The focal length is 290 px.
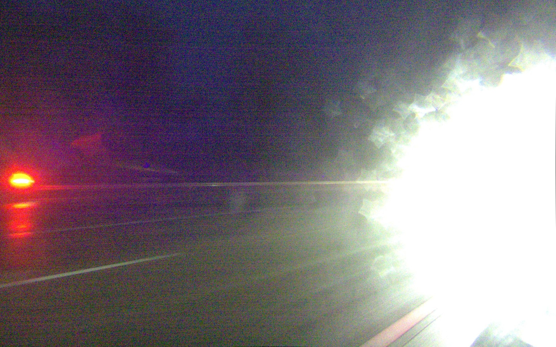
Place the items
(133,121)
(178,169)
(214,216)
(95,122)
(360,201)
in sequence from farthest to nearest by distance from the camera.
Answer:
(178,169) > (133,121) > (95,122) > (360,201) > (214,216)

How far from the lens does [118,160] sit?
1330 inches

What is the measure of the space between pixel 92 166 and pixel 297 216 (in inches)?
1293

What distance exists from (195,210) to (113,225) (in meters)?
2.74

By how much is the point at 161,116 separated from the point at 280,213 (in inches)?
1494

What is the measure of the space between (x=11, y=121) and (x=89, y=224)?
103 feet

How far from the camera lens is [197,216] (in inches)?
363

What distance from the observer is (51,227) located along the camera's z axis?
7.11m

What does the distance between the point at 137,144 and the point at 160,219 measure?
3884cm

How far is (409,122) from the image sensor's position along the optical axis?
7161 cm

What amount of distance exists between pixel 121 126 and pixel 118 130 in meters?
4.06

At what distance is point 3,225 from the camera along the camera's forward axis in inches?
282

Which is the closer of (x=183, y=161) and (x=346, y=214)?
(x=346, y=214)

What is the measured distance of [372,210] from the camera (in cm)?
1076

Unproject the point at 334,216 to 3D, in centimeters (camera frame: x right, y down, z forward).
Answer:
(197, 145, 936)

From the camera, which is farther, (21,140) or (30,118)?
(30,118)

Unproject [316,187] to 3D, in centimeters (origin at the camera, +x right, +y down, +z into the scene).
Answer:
(505, 195, 3422)

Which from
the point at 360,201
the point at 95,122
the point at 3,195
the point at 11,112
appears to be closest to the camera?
the point at 360,201

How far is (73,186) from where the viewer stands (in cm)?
2159

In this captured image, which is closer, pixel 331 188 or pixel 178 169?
pixel 331 188

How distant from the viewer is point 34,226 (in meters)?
7.07

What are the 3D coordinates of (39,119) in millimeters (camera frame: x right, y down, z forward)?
(-29093, -6020, 35603)

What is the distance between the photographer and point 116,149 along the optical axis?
3290cm
